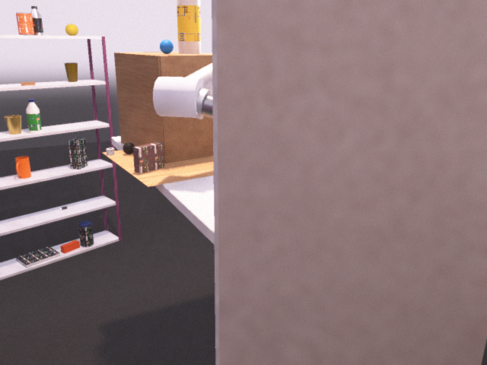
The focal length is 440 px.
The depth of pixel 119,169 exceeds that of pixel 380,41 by 11.7 ft.
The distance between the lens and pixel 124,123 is 5.1 ft.
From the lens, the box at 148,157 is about 4.1 ft away.
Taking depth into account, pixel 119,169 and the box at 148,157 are 11.0 ft apart.
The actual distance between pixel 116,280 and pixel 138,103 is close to 4.3 ft.
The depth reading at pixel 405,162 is 3.3 ft.
